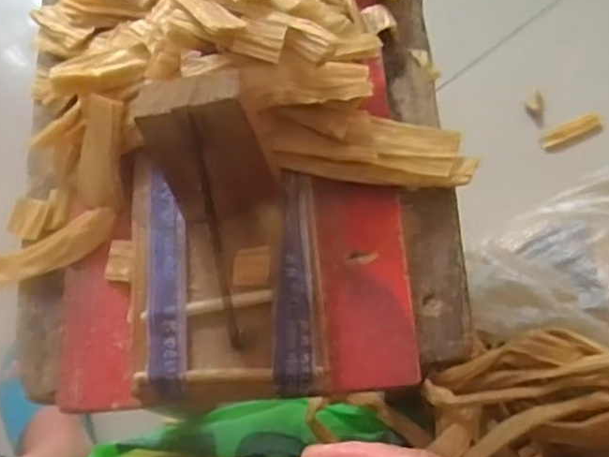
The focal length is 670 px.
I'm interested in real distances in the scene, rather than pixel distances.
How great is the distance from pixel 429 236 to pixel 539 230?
0.33 metres

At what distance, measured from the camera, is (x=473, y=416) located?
56.2cm

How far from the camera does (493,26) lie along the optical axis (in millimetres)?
875

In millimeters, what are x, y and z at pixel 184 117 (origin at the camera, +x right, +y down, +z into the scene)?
(-47, -43, 259)

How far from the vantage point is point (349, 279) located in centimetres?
32.2

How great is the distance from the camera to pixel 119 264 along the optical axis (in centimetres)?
32.6

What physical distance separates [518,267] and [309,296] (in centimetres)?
36.6

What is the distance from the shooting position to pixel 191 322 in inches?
11.76

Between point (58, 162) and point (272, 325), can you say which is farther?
point (58, 162)

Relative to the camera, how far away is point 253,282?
30.1 centimetres

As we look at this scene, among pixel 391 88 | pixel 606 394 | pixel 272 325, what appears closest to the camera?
pixel 272 325

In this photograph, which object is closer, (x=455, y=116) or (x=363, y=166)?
(x=363, y=166)

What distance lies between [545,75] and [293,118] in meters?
0.64

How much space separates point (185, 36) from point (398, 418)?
0.39m

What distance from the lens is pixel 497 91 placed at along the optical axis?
0.85 metres

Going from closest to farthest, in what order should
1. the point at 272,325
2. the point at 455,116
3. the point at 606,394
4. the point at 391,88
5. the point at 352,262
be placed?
the point at 272,325 → the point at 352,262 → the point at 391,88 → the point at 606,394 → the point at 455,116

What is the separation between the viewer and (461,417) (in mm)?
556

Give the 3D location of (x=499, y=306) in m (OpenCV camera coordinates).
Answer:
(0.168, 0.067, 0.576)

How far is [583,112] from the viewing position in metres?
0.84

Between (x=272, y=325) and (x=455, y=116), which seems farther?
(x=455, y=116)

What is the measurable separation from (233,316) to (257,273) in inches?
0.88

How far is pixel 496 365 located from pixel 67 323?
0.37 m

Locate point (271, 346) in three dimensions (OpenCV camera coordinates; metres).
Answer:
(-0.014, 0.051, 0.290)
